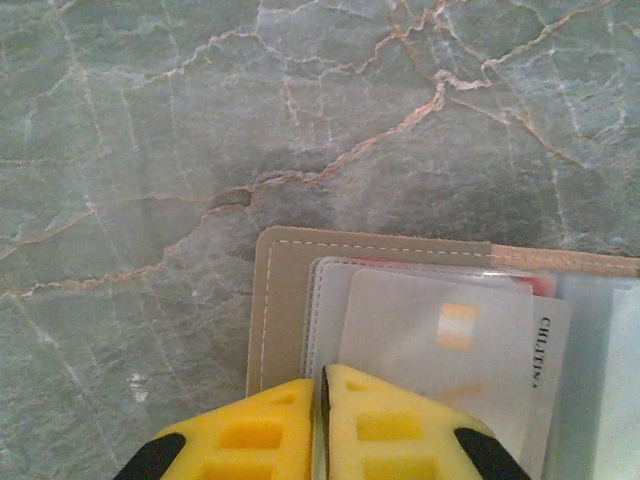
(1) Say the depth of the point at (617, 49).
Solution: It's about 10.0 cm away.
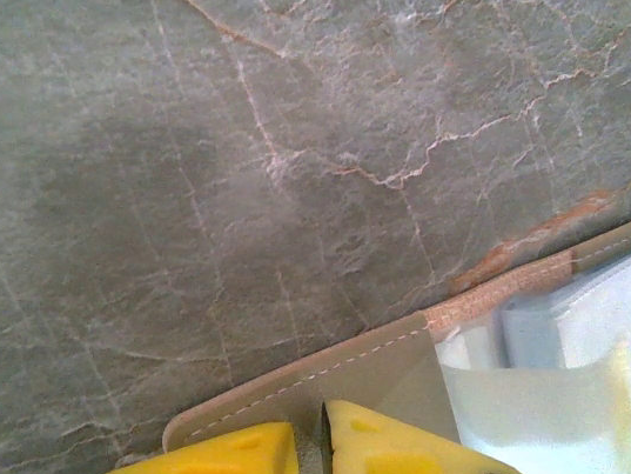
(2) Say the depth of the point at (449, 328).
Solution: It's about 10.3 cm away.
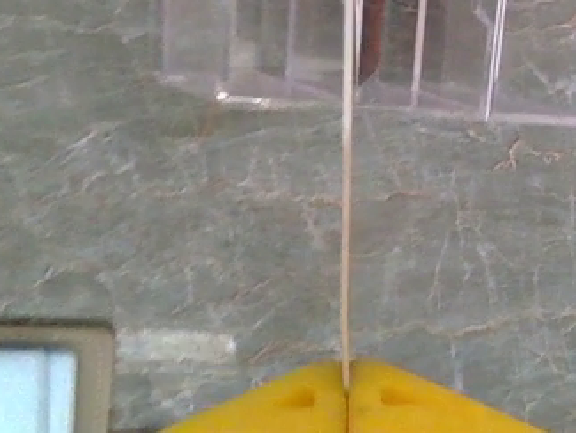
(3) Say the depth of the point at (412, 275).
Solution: It's about 25.0 cm away.
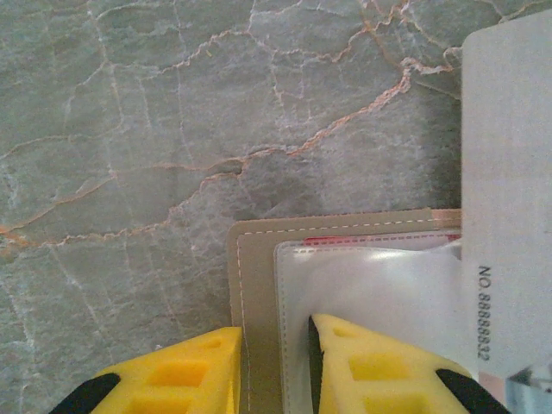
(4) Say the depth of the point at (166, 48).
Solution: It's about 9.5 cm away.
